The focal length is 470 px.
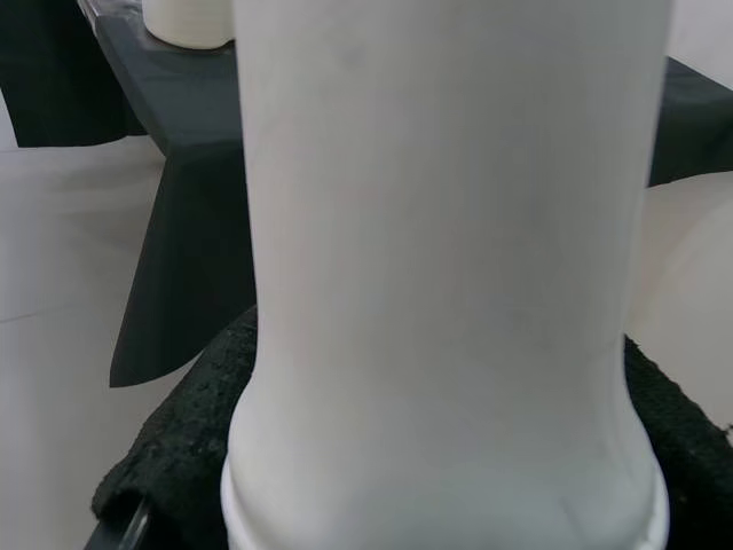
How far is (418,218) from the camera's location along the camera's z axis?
5.3cm

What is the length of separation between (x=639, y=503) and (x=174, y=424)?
6.1cm

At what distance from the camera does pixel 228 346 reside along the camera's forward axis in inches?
2.93

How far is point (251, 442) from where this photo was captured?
2.37 inches

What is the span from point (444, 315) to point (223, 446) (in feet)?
0.111

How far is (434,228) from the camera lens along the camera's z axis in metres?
0.054

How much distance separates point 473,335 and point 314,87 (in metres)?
0.035

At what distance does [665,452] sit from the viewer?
62mm

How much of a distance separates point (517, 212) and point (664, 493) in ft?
0.144

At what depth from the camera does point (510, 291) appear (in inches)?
2.26

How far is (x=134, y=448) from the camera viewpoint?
59mm

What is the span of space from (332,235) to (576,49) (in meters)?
0.032

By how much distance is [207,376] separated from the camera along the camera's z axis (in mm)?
67

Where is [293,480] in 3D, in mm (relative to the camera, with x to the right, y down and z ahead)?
(-9, 25, 56)

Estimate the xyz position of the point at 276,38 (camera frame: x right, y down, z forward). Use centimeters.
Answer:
(-1.1, -2.6, 5.1)

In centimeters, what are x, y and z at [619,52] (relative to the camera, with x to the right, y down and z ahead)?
(2.4, -2.2, 4.5)

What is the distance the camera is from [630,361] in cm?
7.0
